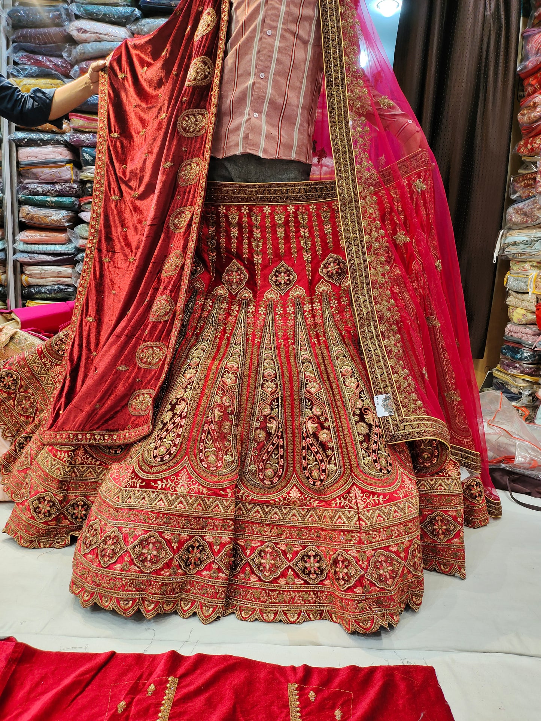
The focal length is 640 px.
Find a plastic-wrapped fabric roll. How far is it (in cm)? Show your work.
Location: (107, 13)
Opposite edges: (71, 9), (140, 17)
Apparent span = √((140 - 71)² + (17 - 9)²) = 69 px
True span ≈ 35.7 cm
Distance = focal length × true span / apparent span = 640 × 35.7 / 69 = 331.1 cm
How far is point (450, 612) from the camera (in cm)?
175.8
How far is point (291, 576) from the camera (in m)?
1.74
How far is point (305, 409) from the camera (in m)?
1.91
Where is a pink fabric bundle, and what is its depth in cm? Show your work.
Location: (45, 153)
Opposite edges: (17, 153), (73, 153)
Apparent span = 73 - 17 = 56 px
True span ≈ 30.4 cm
Distance = focal length × true span / apparent span = 640 × 30.4 / 56 = 347.4 cm
